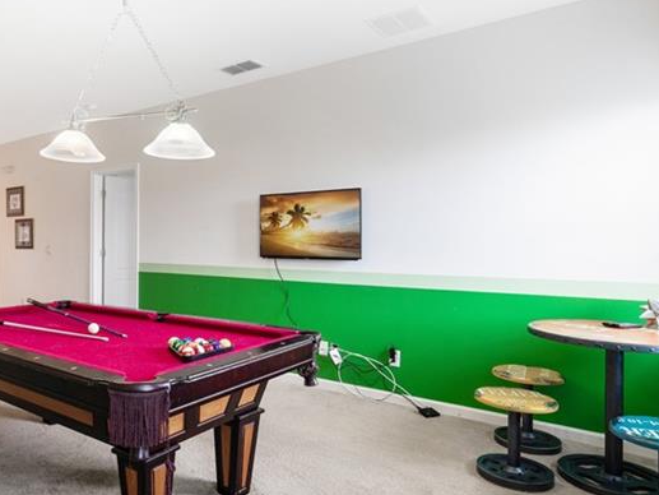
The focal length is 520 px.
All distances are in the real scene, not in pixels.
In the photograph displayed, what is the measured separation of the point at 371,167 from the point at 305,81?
1.00 meters

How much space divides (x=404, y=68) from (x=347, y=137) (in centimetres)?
65

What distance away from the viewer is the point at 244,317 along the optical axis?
15.6 feet

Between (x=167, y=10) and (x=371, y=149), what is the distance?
6.05ft

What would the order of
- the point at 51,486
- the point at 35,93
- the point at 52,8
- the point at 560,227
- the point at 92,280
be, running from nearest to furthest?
1. the point at 51,486
2. the point at 52,8
3. the point at 560,227
4. the point at 35,93
5. the point at 92,280

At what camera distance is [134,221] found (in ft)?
18.8

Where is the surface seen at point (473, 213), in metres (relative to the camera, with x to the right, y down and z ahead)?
(0.92, -0.24, 3.84)

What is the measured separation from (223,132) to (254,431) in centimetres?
317

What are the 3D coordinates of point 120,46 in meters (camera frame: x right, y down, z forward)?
(-1.59, -1.53, 3.62)

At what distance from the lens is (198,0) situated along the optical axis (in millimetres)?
3029

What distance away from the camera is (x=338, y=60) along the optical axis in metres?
4.27

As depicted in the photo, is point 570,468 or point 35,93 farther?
point 35,93

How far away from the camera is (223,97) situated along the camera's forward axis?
15.9 feet

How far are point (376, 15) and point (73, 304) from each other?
2822 millimetres

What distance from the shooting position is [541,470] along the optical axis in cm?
296

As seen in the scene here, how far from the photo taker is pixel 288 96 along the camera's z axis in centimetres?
452

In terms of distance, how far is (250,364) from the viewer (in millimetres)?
2091

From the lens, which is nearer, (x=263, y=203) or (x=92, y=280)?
(x=263, y=203)

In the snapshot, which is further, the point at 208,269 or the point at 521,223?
the point at 208,269

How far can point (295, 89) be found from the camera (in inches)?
177

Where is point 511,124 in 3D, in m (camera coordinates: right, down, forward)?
(1.13, -0.81, 3.71)

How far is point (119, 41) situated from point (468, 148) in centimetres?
261

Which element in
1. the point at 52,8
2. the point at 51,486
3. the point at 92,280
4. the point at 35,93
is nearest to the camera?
the point at 51,486
